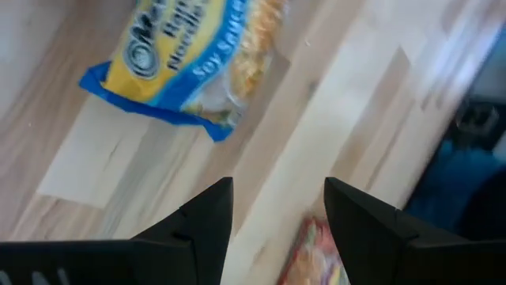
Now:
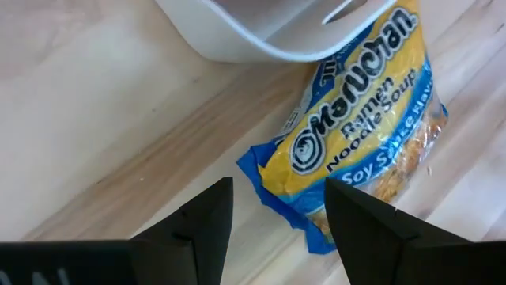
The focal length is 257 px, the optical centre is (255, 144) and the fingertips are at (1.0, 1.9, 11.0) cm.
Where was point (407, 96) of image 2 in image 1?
out of view
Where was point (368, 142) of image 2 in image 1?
[200, 34]
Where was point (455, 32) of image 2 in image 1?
out of view
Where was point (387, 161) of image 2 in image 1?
[231, 47]
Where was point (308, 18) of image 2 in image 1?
out of view
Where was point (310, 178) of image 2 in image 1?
[159, 80]
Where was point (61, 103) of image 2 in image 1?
out of view
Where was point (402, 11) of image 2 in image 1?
out of view
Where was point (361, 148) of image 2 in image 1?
[196, 42]
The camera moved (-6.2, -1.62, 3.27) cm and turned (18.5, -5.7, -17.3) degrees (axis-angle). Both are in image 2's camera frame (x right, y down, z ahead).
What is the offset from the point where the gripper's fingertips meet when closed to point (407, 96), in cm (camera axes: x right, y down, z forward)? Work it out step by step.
Match in image 1: out of view, so can't triangulate
Depth: about 14.6 cm
Right of the camera: about 8.8 cm
Down from the camera: about -2.8 cm
From the fingertips = (right, down, depth) - fingertips = (8.8, -2.8, 14.6) - (1.0, 1.9, 11.0) = (7.8, -4.7, 3.6) cm
Would closing now pinch that exact spot? no
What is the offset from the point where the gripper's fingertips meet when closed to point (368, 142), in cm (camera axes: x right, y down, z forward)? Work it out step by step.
Match in image 1: (200, 34)
Lens distortion: small
With the camera's turn undone = (200, 34) rotated by (-18.5, 5.7, 17.3) degrees = (250, 116)
Parallax in x = 250 - 368 = -118 px
Pixels from centre = 250 - 255 = -5 px
Depth = (focal length * move right - pixels from centre * move ahead) / parallax = (257 * (-6.2) - (-5) * 3.27) / (-118) = (-1593.4 - (-16.35)) / (-118) = -1577.05 / (-118) = 13.4 cm
Right of the camera = (x - centre x) * depth / focal length = (368 - 255) * 13.4 / 257 = 5.9 cm
Down from the camera = (y - centre y) * depth / focal length = (142 - 144) * 13.4 / 257 = -0.1 cm
From the fingertips = (right, down, depth) - fingertips = (5.9, -0.1, 13.4) - (1.0, 1.9, 11.0) = (4.9, -2.0, 2.4) cm
Would closing now pinch that exact spot? no
